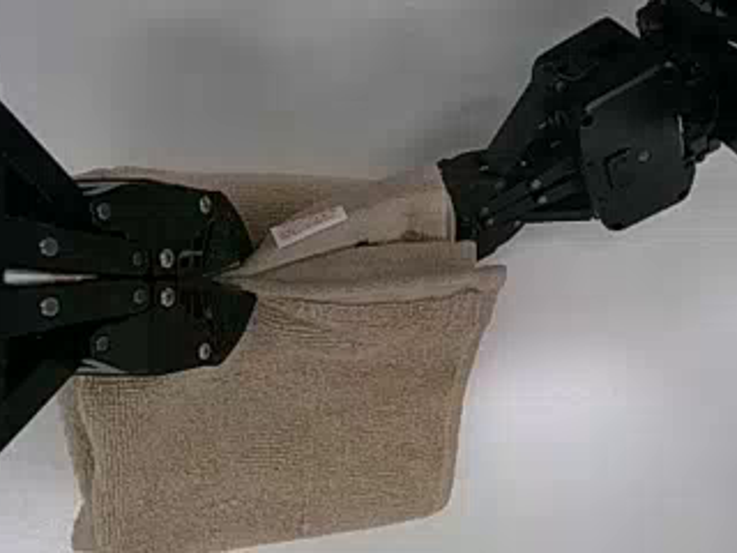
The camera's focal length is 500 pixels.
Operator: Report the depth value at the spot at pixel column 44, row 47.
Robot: about 22.4 centimeters
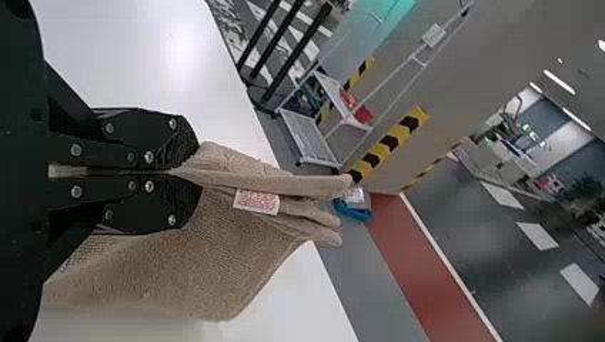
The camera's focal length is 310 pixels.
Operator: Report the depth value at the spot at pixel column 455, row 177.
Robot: about 483.5 centimeters
